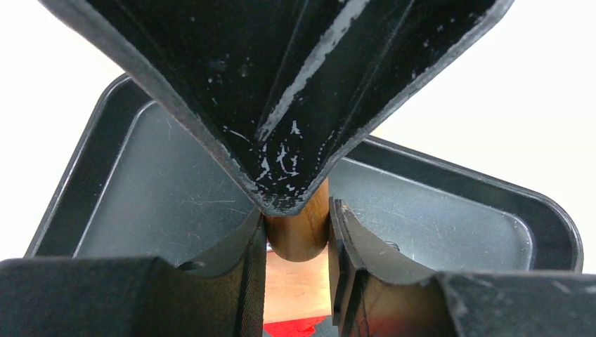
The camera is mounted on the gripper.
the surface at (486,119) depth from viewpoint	24 centimeters
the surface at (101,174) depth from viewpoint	22 centimeters
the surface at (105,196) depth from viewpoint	22 centimeters
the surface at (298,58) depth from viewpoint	6 centimeters
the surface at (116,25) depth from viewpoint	4 centimeters
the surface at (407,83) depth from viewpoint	6 centimeters
